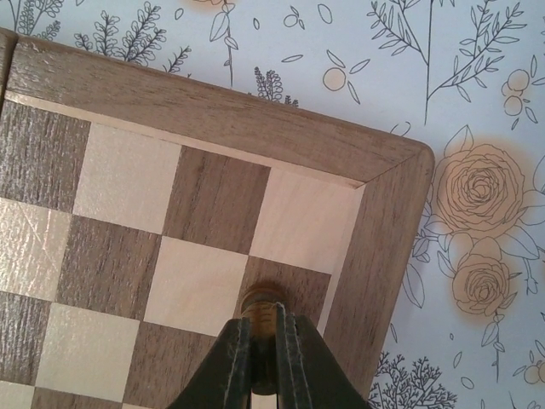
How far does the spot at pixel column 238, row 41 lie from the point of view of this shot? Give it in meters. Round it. about 0.14 m
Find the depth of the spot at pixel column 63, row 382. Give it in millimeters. about 122 mm
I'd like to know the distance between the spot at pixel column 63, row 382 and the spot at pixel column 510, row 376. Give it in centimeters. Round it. about 18 cm
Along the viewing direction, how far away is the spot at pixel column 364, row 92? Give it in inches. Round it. about 6 in
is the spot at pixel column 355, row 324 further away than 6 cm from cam yep
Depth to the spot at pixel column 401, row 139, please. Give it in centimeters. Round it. about 13 cm
